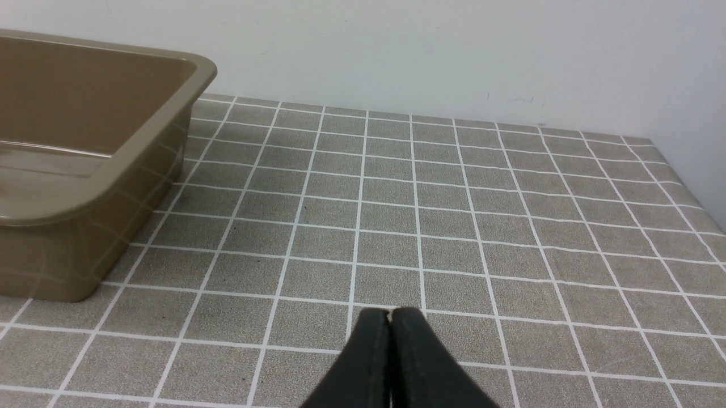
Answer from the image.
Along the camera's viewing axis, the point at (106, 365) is 12 inches out.
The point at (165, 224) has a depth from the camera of 16 inches.
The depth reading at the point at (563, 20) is 22 inches.
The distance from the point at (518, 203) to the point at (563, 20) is 9 inches.
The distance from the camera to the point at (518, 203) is 19 inches.
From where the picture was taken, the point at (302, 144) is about 21 inches away.
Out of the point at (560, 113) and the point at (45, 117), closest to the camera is the point at (45, 117).
